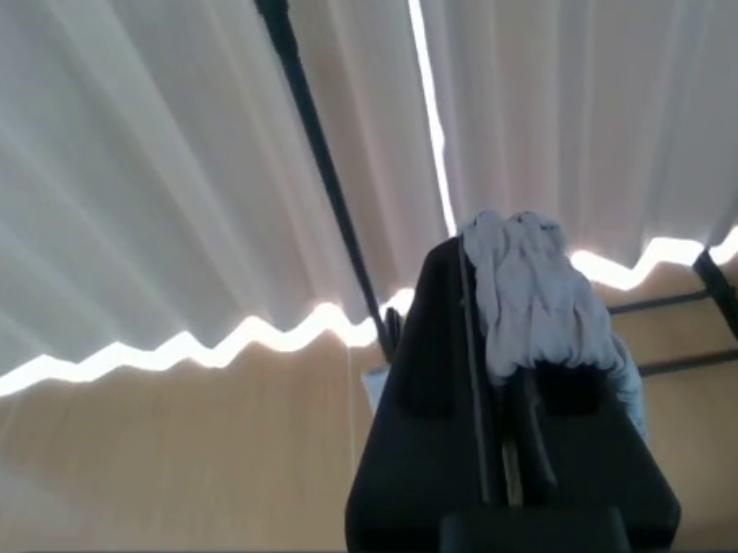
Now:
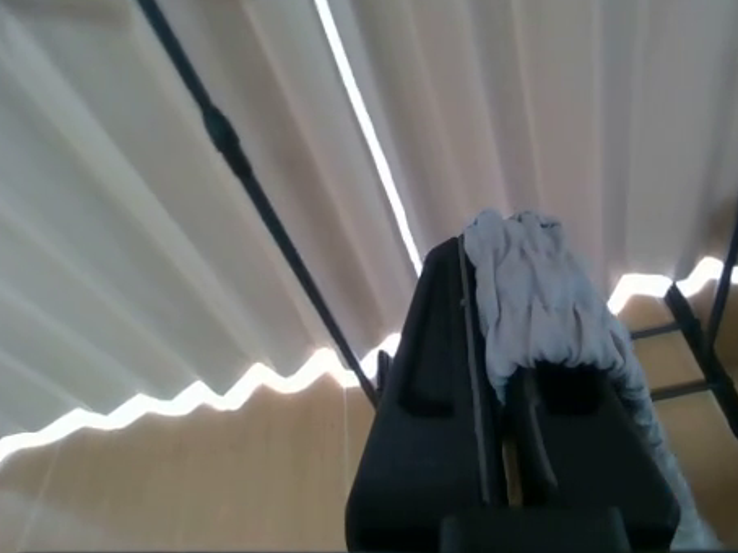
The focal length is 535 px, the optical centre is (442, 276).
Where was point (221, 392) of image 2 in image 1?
[210, 346]
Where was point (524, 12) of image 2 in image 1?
out of view
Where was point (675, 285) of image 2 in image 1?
[707, 252]
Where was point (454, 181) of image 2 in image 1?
[498, 113]
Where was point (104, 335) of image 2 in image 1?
[82, 272]
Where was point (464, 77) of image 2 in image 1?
out of view
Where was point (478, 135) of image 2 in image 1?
[536, 57]
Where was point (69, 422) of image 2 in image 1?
[32, 370]
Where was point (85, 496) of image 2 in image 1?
[47, 457]
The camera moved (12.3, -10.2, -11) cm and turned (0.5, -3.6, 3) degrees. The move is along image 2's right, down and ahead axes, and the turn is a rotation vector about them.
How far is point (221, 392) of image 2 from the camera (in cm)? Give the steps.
In image 1: (210, 346)
Lens distortion: small
Without the rotation = (210, 346) rotated by (-0.5, 3.6, -3) degrees = (253, 360)
Disparity in x = 253 - 221 = 32 px
Pixels from centre = 253 - 442 = -189 px
Depth = (focal length * move right - pixels from centre * move ahead) / disparity = (535 * 12.3 - (-189) * (-11)) / 32 = (6580.5 - 2079) / 32 = 4501.5 / 32 = 140.7 cm
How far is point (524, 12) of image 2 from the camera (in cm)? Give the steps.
In image 1: out of view, so can't triangulate
Depth ≈ 83.7 cm
